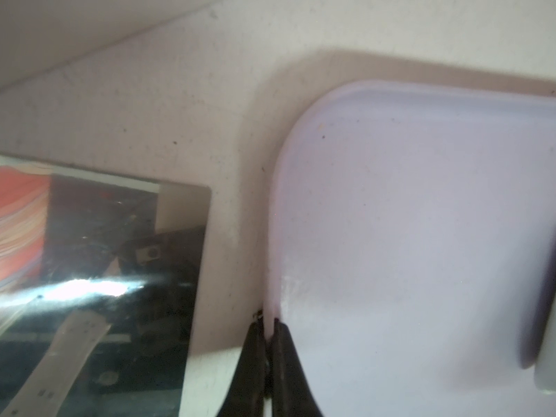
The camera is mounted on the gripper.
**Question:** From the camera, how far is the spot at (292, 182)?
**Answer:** ~3.4 in

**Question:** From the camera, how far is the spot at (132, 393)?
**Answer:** ~3.4 in

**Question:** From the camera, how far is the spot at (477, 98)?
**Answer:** ~3.9 in

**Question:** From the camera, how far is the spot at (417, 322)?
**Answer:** ~4.7 in

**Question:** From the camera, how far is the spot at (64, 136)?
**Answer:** ~2.4 in

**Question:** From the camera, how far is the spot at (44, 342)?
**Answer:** ~2.8 in

